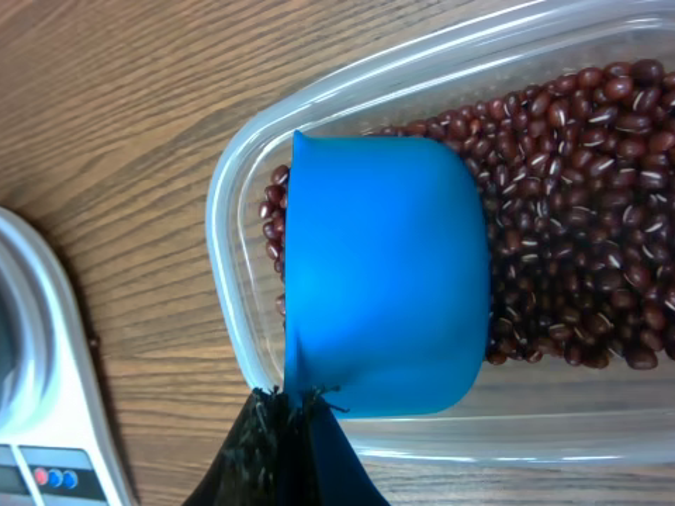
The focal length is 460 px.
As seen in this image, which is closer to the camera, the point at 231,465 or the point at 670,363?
the point at 231,465

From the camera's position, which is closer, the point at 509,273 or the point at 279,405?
the point at 279,405

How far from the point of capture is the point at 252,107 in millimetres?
214

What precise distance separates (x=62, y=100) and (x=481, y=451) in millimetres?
288

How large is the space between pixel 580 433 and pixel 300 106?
17.0cm

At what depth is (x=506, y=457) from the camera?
0.668 feet

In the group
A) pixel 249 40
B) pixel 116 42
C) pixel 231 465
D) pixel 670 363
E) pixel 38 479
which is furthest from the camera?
pixel 38 479

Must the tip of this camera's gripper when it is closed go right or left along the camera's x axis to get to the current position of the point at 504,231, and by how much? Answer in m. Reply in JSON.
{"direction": "right", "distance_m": 0.064}

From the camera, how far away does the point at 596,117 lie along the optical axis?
13.6 cm

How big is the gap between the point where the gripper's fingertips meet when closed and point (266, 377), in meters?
0.06

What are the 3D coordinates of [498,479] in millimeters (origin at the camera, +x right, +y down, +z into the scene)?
(70, 100, 206)

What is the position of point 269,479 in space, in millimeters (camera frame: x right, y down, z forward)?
(-9, 30, 60)

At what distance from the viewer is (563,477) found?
19.7 centimetres

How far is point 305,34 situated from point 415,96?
0.290ft

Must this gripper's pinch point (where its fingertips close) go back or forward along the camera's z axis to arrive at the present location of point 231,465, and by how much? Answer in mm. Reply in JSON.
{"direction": "back", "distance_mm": 32}

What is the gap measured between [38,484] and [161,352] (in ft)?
0.47

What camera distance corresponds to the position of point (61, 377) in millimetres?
258

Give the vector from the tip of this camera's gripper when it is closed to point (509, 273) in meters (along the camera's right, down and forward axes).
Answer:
(0.067, -0.027, 0.067)

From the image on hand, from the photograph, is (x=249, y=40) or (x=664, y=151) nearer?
(x=664, y=151)

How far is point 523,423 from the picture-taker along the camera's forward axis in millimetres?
199

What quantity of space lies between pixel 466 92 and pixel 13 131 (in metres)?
0.27

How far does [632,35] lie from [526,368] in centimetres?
12.8

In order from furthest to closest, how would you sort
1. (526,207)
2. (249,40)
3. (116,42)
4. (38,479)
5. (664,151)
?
(38,479)
(116,42)
(249,40)
(526,207)
(664,151)

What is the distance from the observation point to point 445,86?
5.35 inches

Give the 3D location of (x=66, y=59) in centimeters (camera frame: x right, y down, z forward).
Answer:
(-15.4, -11.0, 24.5)

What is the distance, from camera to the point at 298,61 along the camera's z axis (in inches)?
8.01

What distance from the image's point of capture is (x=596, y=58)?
5.07 inches
